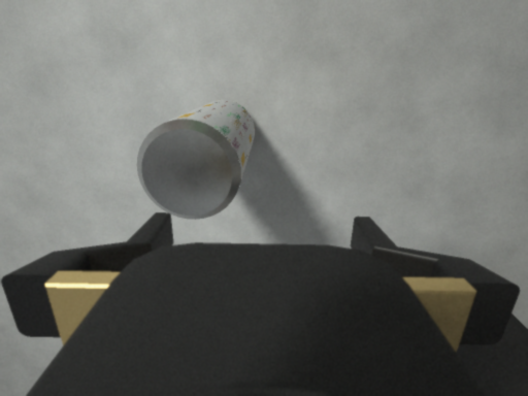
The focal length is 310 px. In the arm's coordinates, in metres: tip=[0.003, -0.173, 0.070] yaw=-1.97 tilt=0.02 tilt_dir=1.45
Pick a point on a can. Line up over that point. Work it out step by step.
Can: at (197, 160)
Spot straight below the gripper: (268, 144)
Offset right in the picture ≈ -0.033 m
Offset up in the picture ≈ 0.020 m (measured in the arm's xy plane; from this camera angle, the point appears below the landing spot)
Picture right, in the arm's axes = (cos(yaw), sin(yaw)) = (cos(-1.97), sin(-1.97)) = (-0.389, -0.921)
Picture up, in the arm's axes = (-sin(yaw), cos(yaw)) = (0.921, -0.389)
Move = offset right · picture right + offset up · picture up = -0.033 · (-0.389, -0.921) + 0.020 · (0.921, -0.389) = (0.031, 0.023) m
Target = tip + move = (0.003, -0.173) + (0.031, 0.023) = (0.034, -0.150) m
Length of the move = √(0.031² + 0.023²) = 0.039 m
Lined up before the move (within 0.02 m)? 0.039 ≥ 0.02, so no
